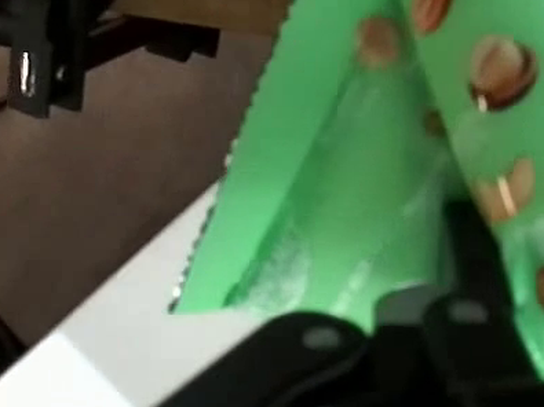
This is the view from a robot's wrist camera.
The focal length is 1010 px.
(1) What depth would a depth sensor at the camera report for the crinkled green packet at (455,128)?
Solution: About 15.5 centimetres.
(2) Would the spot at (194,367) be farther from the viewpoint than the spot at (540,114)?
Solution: Yes.
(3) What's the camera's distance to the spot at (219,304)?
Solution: Around 18.4 centimetres.
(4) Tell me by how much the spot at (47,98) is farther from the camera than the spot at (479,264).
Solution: 26.7 centimetres more distance.
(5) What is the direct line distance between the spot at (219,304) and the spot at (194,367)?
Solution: Somewhere around 15.2 centimetres.
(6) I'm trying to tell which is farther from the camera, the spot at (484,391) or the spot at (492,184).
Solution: The spot at (492,184) is further away.
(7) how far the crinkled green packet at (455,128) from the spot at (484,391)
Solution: It's about 6.1 centimetres.
